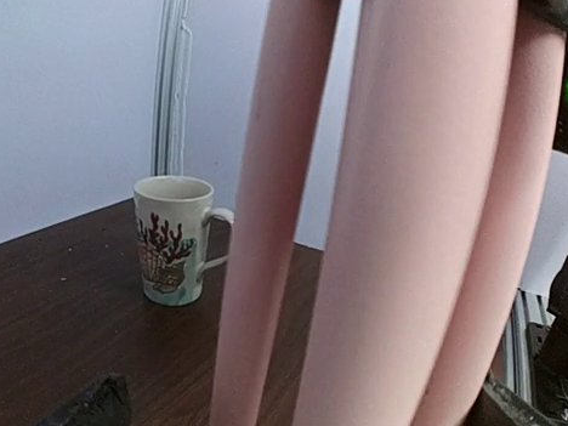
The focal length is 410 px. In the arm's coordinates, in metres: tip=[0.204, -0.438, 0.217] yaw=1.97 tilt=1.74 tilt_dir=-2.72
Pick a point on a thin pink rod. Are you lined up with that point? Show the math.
Thin pink rod: at (302, 6)
Spot straight below the gripper: below the picture
Error right in the picture ≈ -0.010 m
Error up in the picture ≈ -0.005 m (as if seen from straight overhead; perspective puts the point's pixel above the landing spot)
Picture right, in the arm's axes = (cos(yaw), sin(yaw)) = (cos(1.97), sin(1.97)) = (-0.389, 0.921)
Picture up, in the arm's axes = (-sin(yaw), cos(yaw)) = (-0.921, -0.389)
Move = error right × picture right + error up × picture up = -0.010 × (-0.389, 0.921) + (-0.005) × (-0.921, -0.389) = (0.008, -0.007) m
Target = tip + move = (0.204, -0.438) + (0.008, -0.007) = (0.212, -0.445) m
Length of the move = √(0.008² + (-0.007)²) = 0.011 m
Lined up (within 0.02 m)? 0.011 < 0.02, so yes
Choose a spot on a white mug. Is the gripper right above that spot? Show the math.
White mug: at (176, 213)
Spot straight below the gripper: below the picture
Error right in the picture ≈ -0.120 m
Error up in the picture ≈ 0.320 m
Picture right, in the arm's axes = (cos(yaw), sin(yaw)) = (cos(1.97), sin(1.97)) = (-0.389, 0.921)
Picture up, in the arm's axes = (-sin(yaw), cos(yaw)) = (-0.921, -0.389)
Move = error right × picture right + error up × picture up = -0.120 × (-0.389, 0.921) + 0.320 × (-0.921, -0.389) = (-0.248, -0.235) m
Target = tip + move = (0.204, -0.438) + (-0.248, -0.235) = (-0.044, -0.673) m
Length of the move = √((-0.248)² + (-0.235)²) = 0.342 m
Lined up (within 0.02 m)? 0.342 ≥ 0.02, so no
